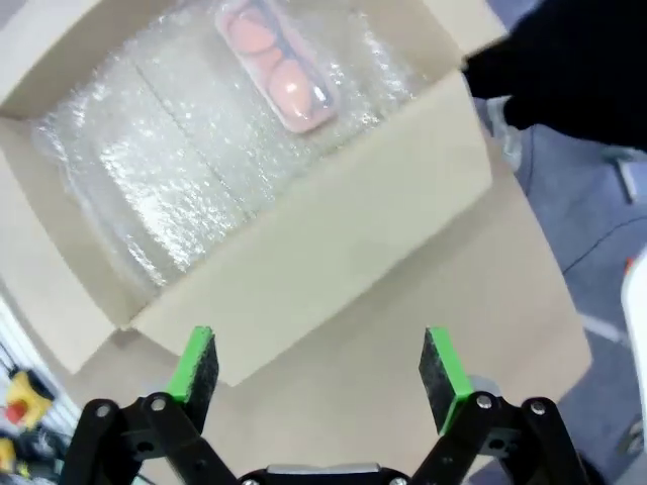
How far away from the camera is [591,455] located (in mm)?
1575

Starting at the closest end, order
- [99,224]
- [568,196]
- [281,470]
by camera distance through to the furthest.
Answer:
[281,470], [99,224], [568,196]

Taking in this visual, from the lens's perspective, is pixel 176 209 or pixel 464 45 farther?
pixel 176 209

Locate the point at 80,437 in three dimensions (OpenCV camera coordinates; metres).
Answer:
(-0.064, 0.049, 0.072)

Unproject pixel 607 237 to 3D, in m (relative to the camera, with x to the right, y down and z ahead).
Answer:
(1.404, -0.058, 1.433)

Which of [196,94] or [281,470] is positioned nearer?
[281,470]

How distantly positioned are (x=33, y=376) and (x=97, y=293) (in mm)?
477

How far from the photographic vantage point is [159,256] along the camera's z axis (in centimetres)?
34.9

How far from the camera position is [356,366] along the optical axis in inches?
15.45

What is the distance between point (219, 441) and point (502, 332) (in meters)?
0.370

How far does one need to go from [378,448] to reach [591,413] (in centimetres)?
194.7

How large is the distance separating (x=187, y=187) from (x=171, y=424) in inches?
11.75

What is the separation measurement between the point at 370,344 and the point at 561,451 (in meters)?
0.326

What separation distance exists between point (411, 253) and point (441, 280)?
48 millimetres

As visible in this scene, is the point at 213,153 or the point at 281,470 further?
the point at 213,153

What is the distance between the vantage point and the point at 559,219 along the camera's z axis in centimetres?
139.3

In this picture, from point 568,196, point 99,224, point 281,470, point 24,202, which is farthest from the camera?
point 568,196

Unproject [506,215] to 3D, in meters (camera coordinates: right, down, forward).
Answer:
(0.212, -0.039, 0.389)

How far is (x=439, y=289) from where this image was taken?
391mm

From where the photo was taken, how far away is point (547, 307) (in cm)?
41.1

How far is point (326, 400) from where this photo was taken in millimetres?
394

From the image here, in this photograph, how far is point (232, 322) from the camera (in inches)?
11.77

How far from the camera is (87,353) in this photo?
10.80 inches
